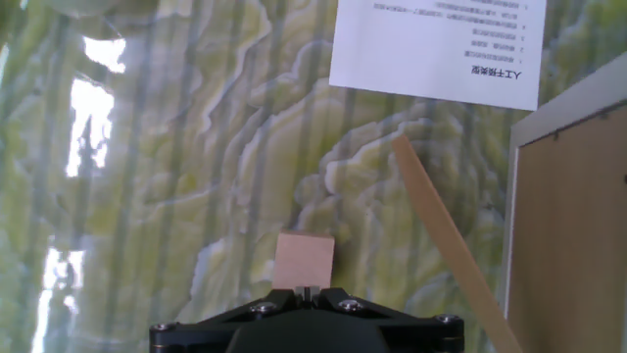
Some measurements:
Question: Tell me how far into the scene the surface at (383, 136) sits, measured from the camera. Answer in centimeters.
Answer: Roughly 43.1 centimeters.

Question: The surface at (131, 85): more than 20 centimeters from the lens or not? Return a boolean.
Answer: true

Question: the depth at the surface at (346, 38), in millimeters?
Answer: 432 millimeters, roughly.

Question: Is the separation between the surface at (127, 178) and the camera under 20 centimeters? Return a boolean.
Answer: false

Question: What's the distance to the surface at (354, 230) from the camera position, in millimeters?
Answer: It's about 426 millimeters away.

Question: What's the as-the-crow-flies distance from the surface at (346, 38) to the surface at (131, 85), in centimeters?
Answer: About 20.9 centimeters.

